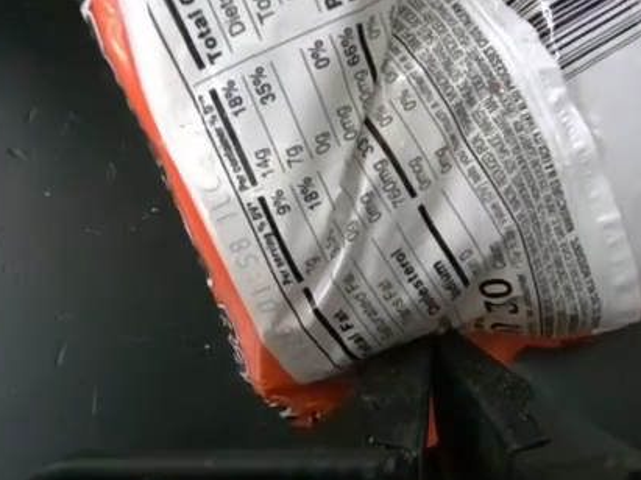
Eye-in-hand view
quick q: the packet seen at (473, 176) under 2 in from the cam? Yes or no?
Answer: No.
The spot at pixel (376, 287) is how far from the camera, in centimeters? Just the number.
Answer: 8.6
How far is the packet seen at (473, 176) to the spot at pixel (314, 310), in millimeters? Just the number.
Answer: 35
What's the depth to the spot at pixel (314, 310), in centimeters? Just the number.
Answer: 8.8
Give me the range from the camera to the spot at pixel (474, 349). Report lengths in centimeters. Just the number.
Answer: 8.7
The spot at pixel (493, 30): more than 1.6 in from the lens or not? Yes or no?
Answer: Yes.
